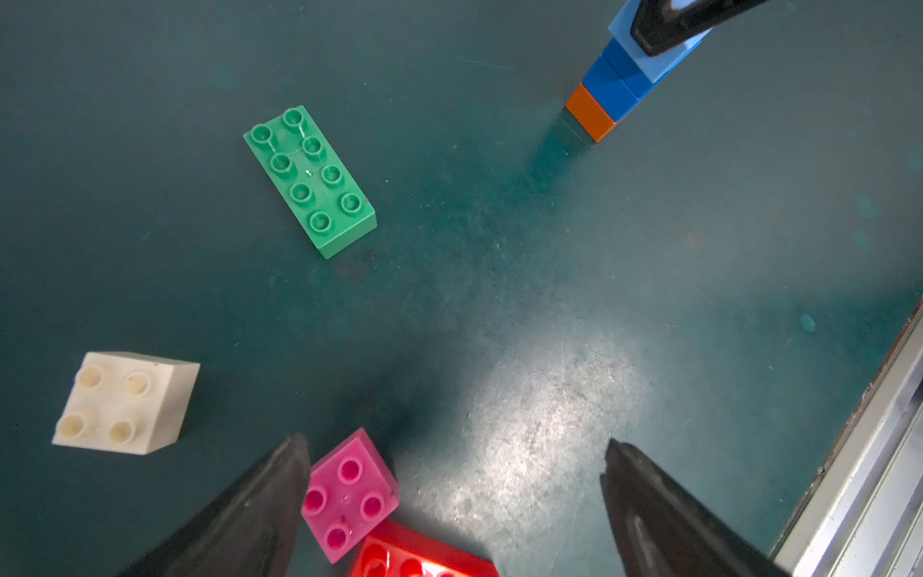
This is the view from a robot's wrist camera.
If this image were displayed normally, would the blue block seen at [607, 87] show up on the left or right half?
Right
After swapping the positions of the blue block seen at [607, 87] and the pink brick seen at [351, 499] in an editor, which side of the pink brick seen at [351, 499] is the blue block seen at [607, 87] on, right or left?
Left
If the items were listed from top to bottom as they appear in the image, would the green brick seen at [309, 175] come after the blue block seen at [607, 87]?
Yes
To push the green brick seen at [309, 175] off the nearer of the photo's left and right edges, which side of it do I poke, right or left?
Right
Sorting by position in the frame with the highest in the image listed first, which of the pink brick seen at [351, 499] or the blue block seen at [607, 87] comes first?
The blue block
